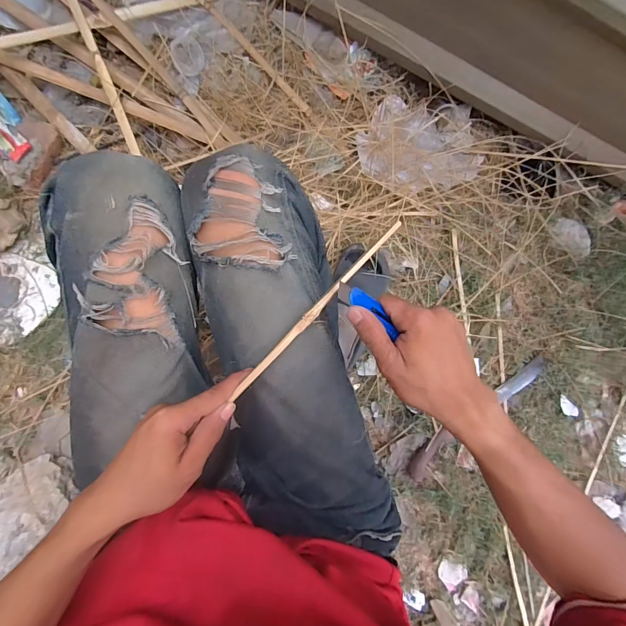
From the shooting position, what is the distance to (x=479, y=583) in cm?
78.0

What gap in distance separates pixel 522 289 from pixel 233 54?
84.0 cm

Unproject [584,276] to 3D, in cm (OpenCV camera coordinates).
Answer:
(61.9, -8.3, 84.4)

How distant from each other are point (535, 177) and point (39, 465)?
3.992ft

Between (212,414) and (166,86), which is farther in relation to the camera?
(166,86)

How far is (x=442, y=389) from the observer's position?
12.76 inches

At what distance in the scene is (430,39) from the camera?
0.789 m

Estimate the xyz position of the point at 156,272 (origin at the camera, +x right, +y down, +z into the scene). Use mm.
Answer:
(-146, -38, 346)

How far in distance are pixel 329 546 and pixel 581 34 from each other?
3.171ft

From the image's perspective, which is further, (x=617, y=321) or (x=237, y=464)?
(x=617, y=321)

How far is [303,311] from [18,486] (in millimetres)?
667

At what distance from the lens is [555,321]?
84.4 cm

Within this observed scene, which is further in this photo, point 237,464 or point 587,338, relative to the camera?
point 587,338

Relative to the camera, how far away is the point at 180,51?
780mm

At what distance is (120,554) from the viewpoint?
1.236 feet

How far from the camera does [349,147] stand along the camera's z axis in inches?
32.85

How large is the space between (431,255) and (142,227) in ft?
2.165

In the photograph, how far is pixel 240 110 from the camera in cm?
80.7

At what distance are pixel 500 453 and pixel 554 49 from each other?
832mm

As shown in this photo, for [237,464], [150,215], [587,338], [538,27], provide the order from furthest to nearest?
1. [587,338]
2. [538,27]
3. [237,464]
4. [150,215]

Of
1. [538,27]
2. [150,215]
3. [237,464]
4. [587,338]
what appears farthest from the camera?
[587,338]

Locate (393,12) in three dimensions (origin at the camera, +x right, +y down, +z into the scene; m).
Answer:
(0.168, -0.622, 0.767)

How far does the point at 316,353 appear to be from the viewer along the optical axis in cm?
37.8
